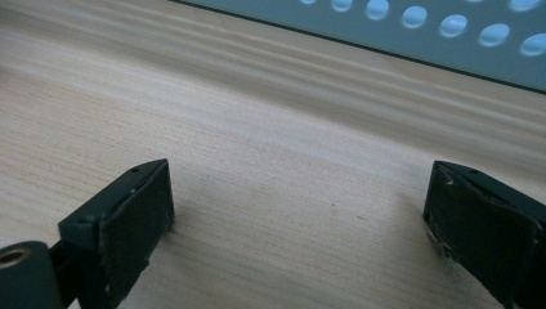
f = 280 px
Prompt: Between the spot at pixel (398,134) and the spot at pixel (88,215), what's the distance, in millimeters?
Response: 107

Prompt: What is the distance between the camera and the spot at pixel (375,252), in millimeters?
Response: 93

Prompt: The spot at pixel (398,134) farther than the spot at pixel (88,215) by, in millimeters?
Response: 57

